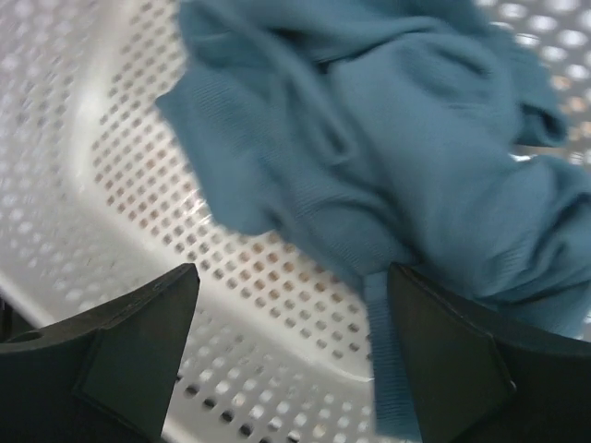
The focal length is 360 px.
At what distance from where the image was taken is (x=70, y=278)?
31.0cm

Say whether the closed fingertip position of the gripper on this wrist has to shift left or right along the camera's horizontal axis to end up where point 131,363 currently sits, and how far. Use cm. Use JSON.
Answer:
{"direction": "left", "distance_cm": 4.0}

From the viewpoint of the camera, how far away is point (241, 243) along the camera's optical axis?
247mm

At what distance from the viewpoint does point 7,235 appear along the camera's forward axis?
33.3cm

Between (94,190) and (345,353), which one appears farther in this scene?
(94,190)

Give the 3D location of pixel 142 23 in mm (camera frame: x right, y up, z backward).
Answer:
(-110, 145, -257)

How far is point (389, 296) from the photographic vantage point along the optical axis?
0.148 metres

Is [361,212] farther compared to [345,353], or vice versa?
[345,353]

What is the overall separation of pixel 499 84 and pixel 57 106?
1.046 ft

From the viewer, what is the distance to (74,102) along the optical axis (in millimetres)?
287

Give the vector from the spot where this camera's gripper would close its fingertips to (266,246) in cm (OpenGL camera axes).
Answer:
(-1.8, 0.5, -9.1)

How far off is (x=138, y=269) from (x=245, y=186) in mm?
150

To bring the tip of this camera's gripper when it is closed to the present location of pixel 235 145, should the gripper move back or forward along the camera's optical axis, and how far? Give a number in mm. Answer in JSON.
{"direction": "forward", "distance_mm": 30}

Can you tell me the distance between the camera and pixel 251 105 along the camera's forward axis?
0.177 m

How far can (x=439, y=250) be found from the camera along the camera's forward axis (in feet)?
0.403

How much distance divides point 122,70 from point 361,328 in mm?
251

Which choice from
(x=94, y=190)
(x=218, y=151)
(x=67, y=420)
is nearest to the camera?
(x=67, y=420)

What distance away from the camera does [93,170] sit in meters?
0.287

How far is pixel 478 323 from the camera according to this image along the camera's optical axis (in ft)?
0.276

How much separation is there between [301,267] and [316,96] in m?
0.121

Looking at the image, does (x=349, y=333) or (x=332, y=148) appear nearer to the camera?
(x=332, y=148)

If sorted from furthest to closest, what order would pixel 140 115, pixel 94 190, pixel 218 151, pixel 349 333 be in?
1. pixel 94 190
2. pixel 140 115
3. pixel 349 333
4. pixel 218 151

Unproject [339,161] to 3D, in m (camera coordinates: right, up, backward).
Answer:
(0.016, 0.024, -0.136)

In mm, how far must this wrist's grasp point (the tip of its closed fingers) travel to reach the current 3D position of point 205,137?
84

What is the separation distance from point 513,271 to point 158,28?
0.870 ft

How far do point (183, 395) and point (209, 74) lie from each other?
9.19 inches

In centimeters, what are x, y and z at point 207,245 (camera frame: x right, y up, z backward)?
(-6.3, -1.4, -25.7)
